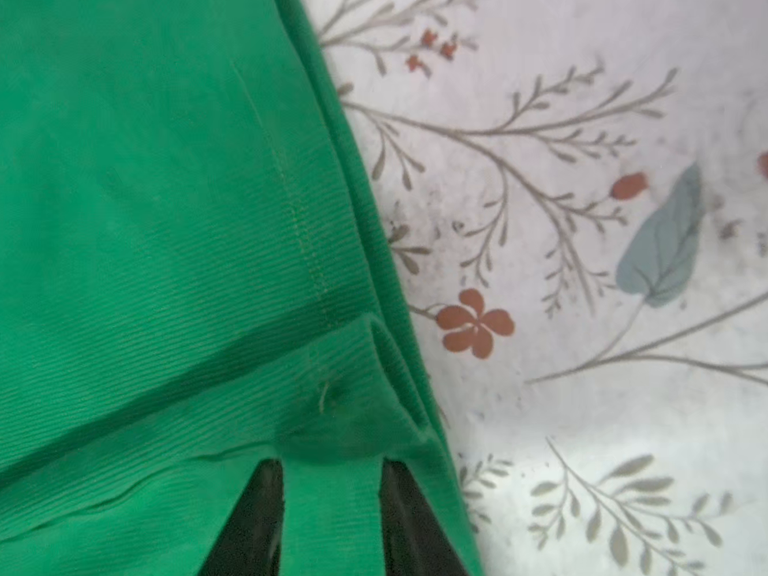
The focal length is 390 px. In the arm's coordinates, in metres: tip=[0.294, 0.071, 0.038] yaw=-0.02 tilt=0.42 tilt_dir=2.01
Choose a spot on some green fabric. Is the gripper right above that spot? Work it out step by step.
Green fabric: at (96, 306)
Spot straight below the gripper: (335, 460)
Offset right in the image ~ -0.073 m
Offset up in the image ~ 0.037 m
Image right, in the arm's axes = (cos(yaw), sin(yaw)) = (cos(-0.02), sin(-0.02)) = (1.000, -0.020)
Image up, in the arm's axes = (-sin(yaw), cos(yaw)) = (0.020, 1.000)
Move = offset right * image right + offset up * image up = -0.073 * (1.000, -0.020) + 0.037 * (0.020, 1.000) = (-0.072, 0.038) m
Goal = tip + move = (0.294, 0.071) + (-0.072, 0.038) = (0.222, 0.109) m
Distance to move = sqrt((-0.072)**2 + 0.038**2) = 0.081 m
Lined up (within 0.02 m)? 0.081 >= 0.02, so no
